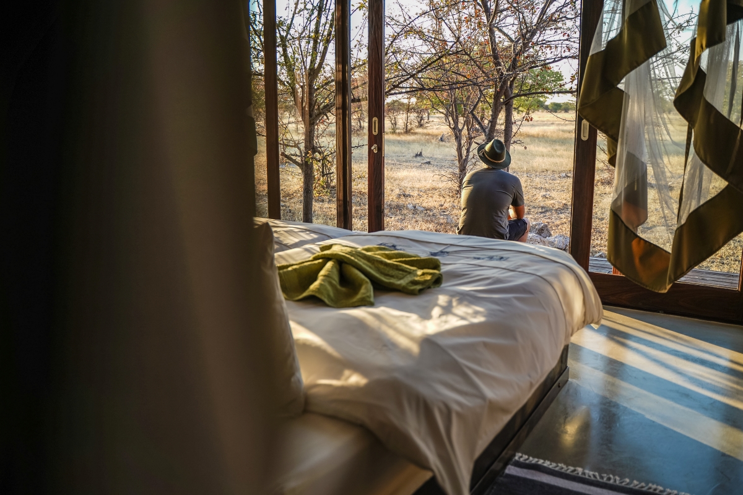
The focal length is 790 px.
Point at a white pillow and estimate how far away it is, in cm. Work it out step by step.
Position in the image: (279, 330)
Edges: (263, 223), (294, 415)
Size in the image = √((294 − 263)² + (415 − 223)²) = 194 px
Real size ≈ 56.7 cm
Depth = focal length × real size ÷ size in the image = 790 × 56.7 ÷ 194 = 230.9 cm
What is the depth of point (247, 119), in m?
1.839
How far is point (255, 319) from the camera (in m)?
1.861
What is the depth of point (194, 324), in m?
1.842
